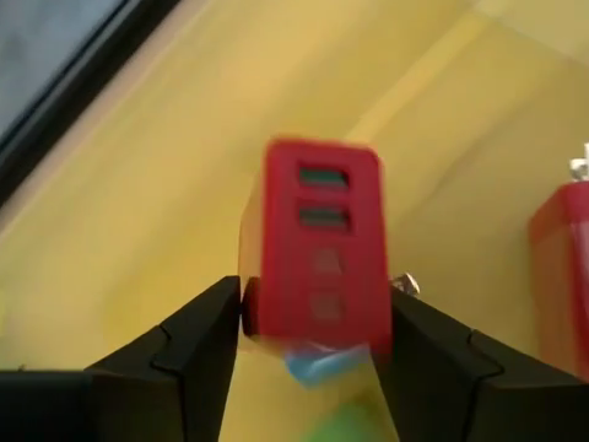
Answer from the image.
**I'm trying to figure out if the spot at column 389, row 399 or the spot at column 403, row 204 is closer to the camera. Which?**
spot at column 389, row 399

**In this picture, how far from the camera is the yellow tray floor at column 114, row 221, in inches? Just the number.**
7.0

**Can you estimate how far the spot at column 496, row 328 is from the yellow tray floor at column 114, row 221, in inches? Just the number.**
6.4

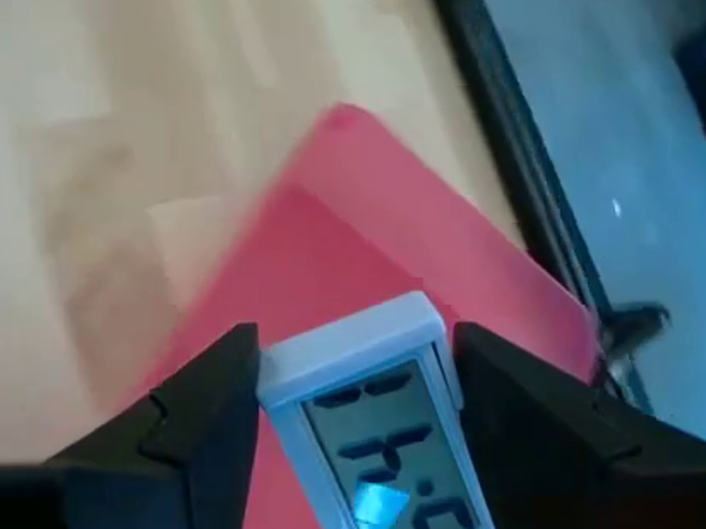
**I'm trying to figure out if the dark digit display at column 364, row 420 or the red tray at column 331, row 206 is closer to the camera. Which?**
dark digit display

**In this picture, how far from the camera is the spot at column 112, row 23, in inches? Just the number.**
10.5

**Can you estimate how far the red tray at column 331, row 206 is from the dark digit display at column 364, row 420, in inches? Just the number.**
8.8

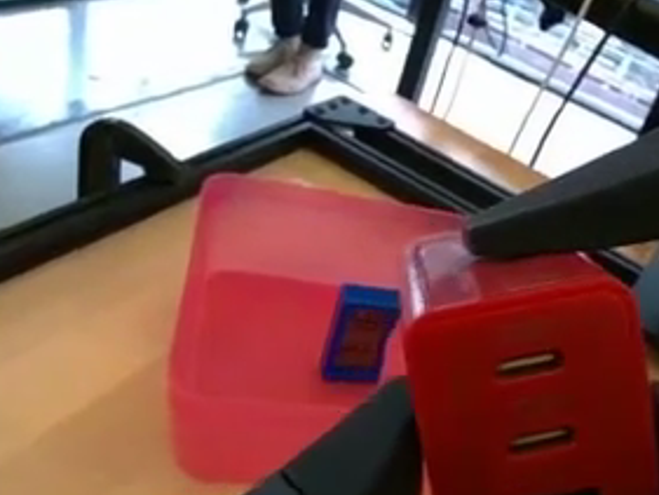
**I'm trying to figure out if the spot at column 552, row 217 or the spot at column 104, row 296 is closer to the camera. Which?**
spot at column 552, row 217

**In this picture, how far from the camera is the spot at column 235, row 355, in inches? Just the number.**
17.9

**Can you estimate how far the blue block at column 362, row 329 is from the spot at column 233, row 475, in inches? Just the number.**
4.1

